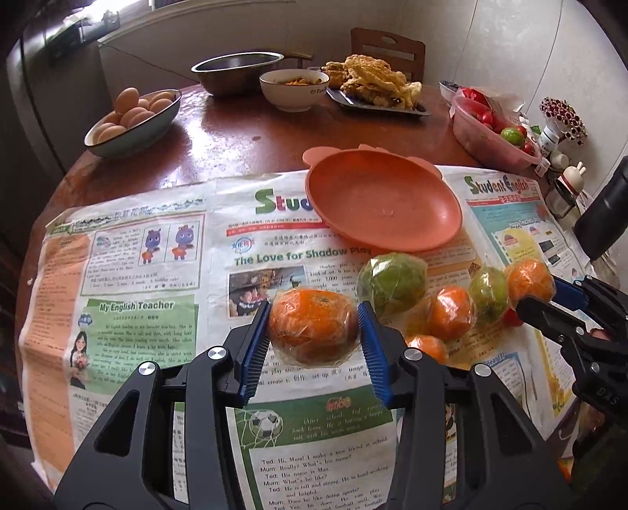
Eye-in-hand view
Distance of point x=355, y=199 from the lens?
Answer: 23.3 cm.
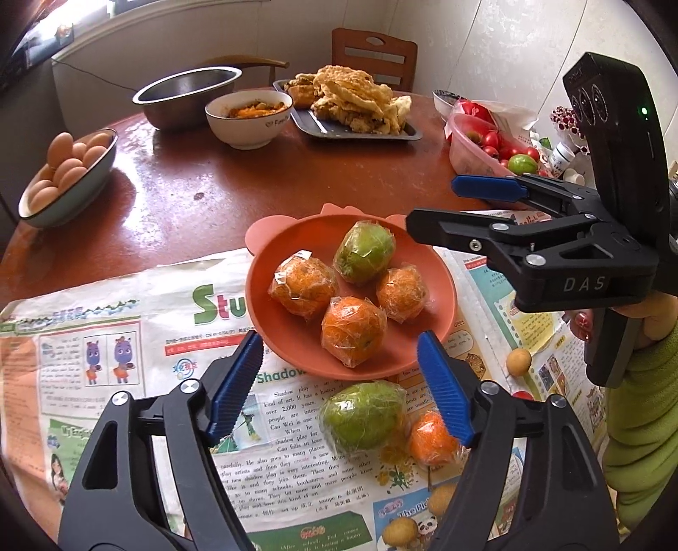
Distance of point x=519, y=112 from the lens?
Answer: 32.5 cm.
